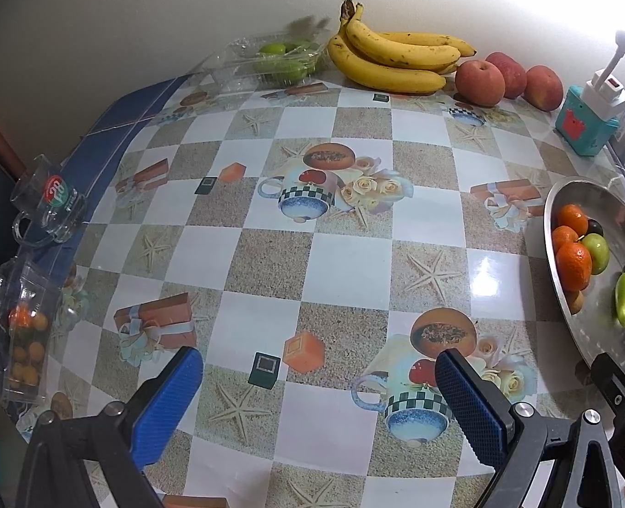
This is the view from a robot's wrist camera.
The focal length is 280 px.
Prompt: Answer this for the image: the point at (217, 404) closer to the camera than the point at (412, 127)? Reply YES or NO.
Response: YES

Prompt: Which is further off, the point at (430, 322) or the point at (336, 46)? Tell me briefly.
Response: The point at (336, 46) is further.

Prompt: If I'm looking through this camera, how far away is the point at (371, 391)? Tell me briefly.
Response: Estimated at 17.6 centimetres.

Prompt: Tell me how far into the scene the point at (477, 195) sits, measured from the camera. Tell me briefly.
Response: The depth is 23.8 centimetres.

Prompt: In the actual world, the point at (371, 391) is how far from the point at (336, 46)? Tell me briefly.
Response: Around 41.8 centimetres, point to point.

